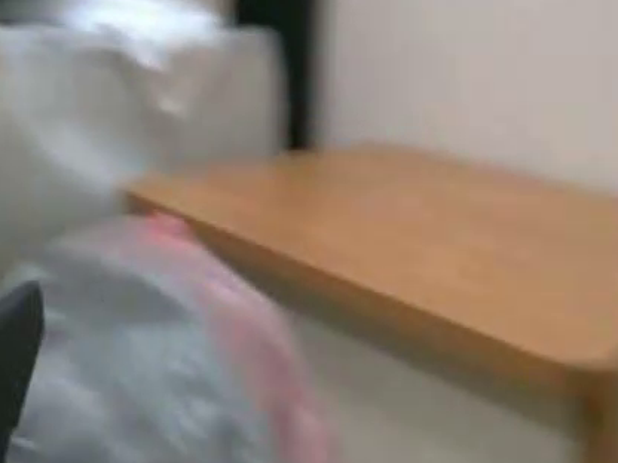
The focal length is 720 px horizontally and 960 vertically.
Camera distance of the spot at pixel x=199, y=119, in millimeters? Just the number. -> 717
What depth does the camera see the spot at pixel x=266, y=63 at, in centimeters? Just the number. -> 81.6
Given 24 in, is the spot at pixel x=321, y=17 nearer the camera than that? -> No.
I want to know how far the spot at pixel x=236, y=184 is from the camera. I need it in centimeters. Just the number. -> 59.6
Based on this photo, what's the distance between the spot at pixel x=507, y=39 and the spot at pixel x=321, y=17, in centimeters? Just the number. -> 23.5
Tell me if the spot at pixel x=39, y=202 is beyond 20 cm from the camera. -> Yes.
